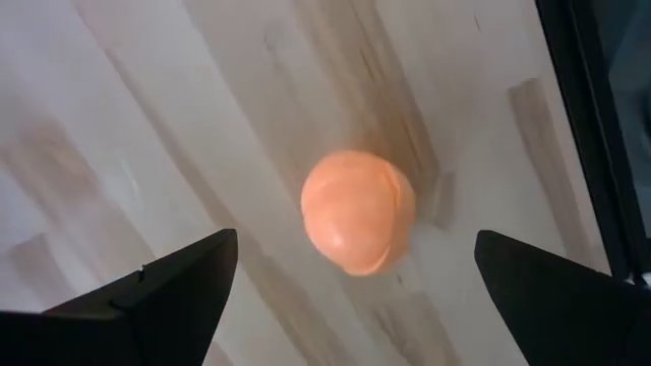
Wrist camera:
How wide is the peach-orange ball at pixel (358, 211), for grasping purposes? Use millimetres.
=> 54mm
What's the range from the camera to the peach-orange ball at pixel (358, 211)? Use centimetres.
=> 14.4cm
